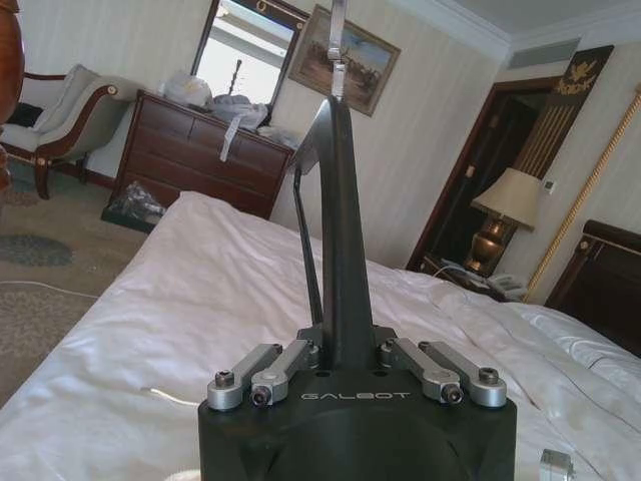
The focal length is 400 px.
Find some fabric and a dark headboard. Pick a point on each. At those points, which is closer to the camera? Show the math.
Fabric: at (78, 77), depth ≈ 246.8 cm
Dark headboard: at (597, 290), depth ≈ 206.3 cm
Depths: 206.3 < 246.8
Answer: dark headboard
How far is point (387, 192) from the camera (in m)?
3.829
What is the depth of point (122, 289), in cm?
77.6
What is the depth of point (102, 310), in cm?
69.4
